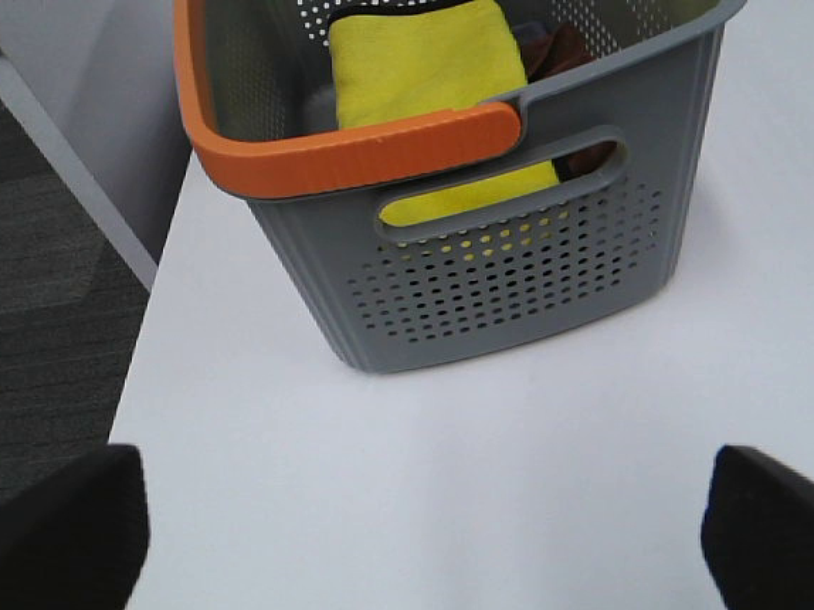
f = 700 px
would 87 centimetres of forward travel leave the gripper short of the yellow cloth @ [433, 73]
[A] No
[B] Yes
[A]
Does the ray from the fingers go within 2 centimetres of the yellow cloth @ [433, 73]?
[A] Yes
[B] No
[B]
